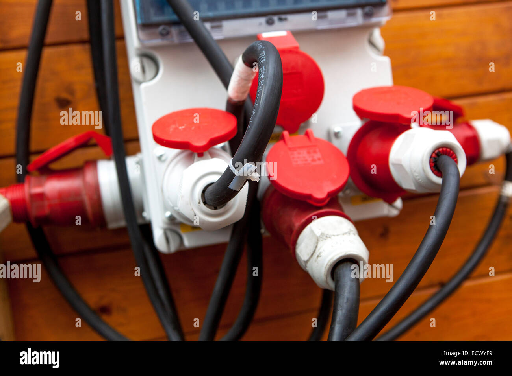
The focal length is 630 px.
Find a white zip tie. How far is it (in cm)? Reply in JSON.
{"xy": [242, 175], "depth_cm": 44.0}
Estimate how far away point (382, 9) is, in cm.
61.7
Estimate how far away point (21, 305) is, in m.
0.673
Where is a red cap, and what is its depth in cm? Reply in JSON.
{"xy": [294, 81], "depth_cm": 55.9}
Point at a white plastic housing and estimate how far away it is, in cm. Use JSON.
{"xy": [193, 187], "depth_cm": 48.0}
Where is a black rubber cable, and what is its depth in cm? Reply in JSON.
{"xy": [417, 258], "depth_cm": 46.5}
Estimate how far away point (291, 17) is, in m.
0.599
